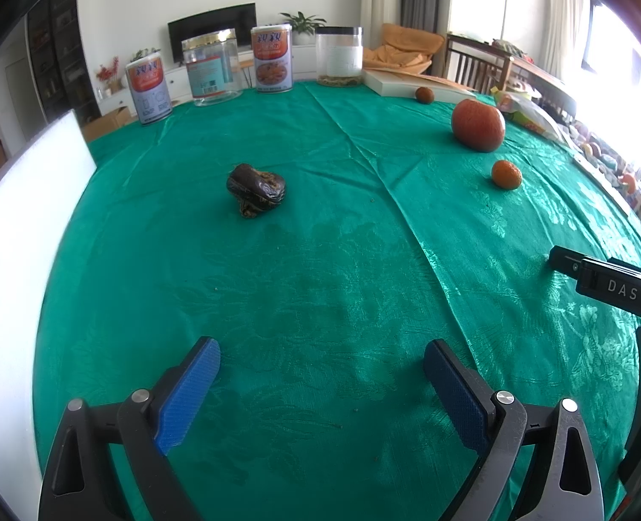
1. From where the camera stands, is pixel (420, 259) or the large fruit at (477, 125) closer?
pixel (420, 259)
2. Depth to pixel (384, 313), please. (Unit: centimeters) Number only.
12.5
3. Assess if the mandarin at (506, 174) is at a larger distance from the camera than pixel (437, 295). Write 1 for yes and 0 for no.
1
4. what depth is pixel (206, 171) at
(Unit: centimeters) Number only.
20.8
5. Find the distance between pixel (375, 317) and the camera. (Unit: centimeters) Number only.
12.3
